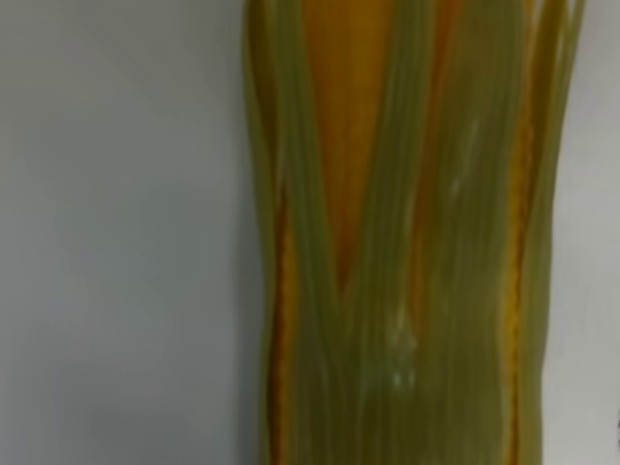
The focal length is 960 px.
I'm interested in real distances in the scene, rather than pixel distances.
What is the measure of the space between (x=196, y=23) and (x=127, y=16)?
1.4 cm

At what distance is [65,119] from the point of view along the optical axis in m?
0.190

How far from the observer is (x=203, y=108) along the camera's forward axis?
188 mm

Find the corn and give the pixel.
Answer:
(411,297)

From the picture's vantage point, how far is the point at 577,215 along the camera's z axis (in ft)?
0.620

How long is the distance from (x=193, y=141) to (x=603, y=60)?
0.259 feet

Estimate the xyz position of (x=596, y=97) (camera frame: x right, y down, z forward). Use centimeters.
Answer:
(5.4, -2.5, 18.5)

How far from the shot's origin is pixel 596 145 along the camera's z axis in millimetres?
186

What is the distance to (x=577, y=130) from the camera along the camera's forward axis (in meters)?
0.186

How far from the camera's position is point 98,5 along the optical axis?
186mm

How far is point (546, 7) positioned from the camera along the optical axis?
0.593 ft

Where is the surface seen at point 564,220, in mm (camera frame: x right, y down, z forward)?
(49, -2, 190)

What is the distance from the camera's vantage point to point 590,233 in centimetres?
18.9
